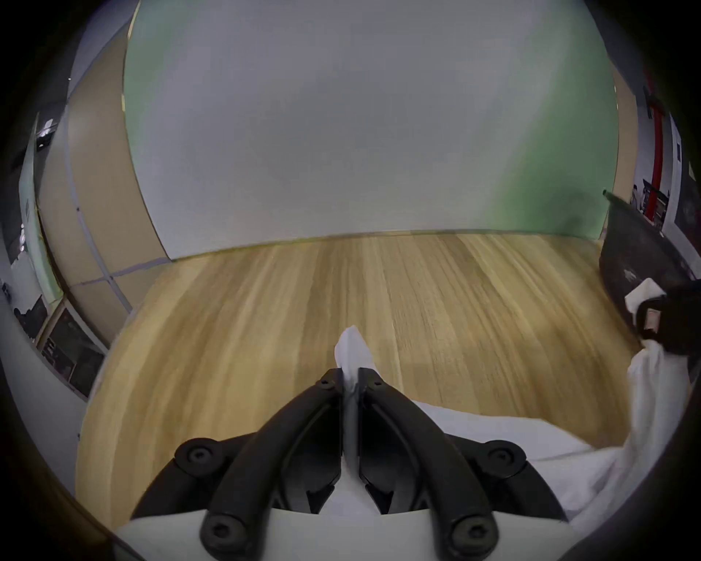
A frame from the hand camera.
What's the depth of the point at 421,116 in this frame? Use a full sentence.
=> The estimated depth of the point at 421,116 from the camera is 21.8 cm.
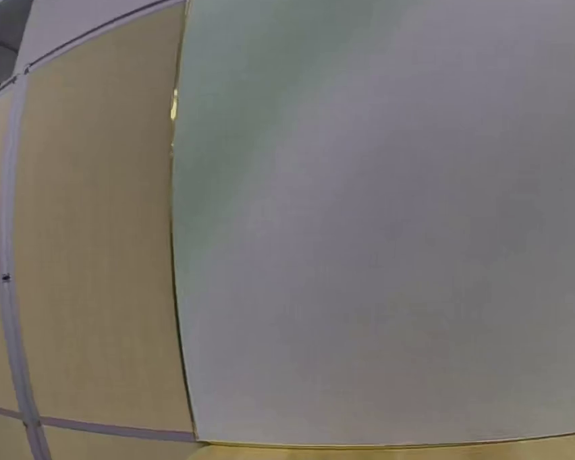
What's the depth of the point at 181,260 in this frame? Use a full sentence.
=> The estimated depth of the point at 181,260 from the camera is 49.9 cm.
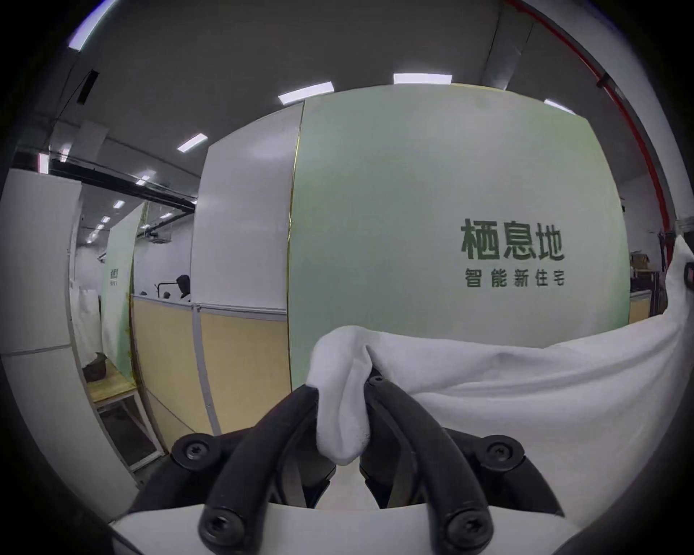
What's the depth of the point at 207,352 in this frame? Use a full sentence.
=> The estimated depth of the point at 207,352 from the camera is 59.6 cm.
